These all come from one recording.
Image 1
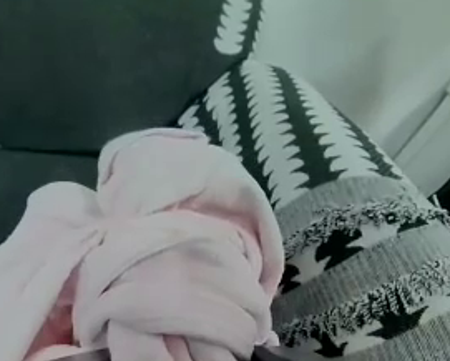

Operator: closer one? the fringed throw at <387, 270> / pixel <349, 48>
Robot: fringed throw at <387, 270>
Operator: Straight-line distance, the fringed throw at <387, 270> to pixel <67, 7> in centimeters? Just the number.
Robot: 43.6
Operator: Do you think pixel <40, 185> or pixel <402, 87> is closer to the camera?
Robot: pixel <40, 185>
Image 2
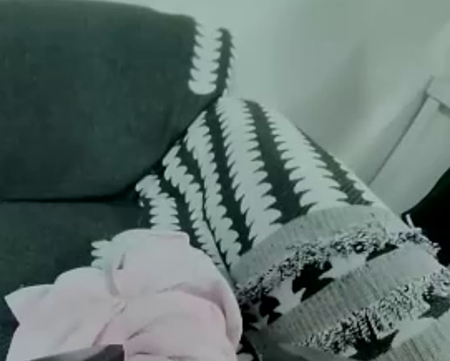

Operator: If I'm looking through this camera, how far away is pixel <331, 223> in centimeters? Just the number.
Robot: 21.6
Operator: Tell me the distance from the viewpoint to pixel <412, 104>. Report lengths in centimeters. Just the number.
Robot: 82.4
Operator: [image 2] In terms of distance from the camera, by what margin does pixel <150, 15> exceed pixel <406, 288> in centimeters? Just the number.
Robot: 18.0
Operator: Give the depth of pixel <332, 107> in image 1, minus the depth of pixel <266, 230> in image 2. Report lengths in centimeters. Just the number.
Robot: 6.2
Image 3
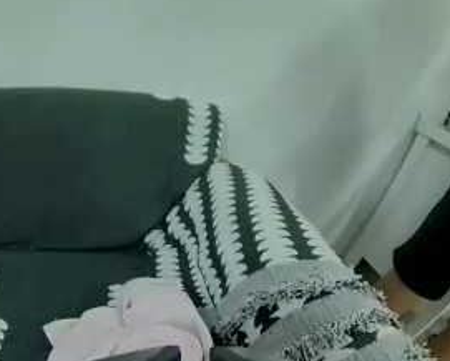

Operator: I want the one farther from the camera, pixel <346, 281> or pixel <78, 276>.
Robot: pixel <78, 276>
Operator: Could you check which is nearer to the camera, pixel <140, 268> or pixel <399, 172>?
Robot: pixel <140, 268>
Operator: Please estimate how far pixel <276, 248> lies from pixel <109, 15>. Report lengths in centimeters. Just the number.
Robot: 46.9
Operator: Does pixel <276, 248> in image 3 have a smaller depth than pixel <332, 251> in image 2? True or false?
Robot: False
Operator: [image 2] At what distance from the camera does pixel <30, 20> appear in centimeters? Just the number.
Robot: 25.7
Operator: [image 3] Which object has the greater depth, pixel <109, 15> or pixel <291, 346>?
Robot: pixel <109, 15>
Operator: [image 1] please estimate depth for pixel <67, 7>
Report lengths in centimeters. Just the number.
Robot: 25.8
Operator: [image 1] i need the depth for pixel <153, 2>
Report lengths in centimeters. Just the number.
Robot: 30.6
